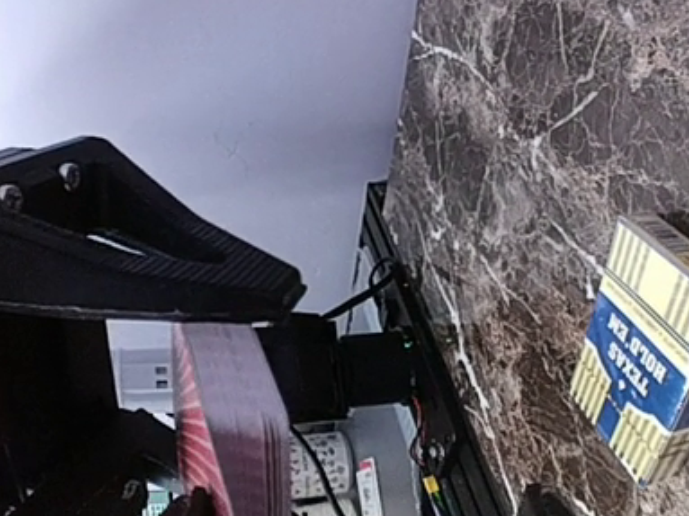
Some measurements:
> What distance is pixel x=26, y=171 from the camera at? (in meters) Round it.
Maybe 0.13 m.
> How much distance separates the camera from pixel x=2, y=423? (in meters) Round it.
Approximately 0.14 m.
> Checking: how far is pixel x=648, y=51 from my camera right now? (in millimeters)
It's about 223 mm away.
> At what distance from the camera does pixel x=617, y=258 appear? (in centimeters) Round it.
Roughly 23 cm.
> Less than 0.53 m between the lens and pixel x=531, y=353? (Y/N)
Y.
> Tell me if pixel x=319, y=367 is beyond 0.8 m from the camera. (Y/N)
N.
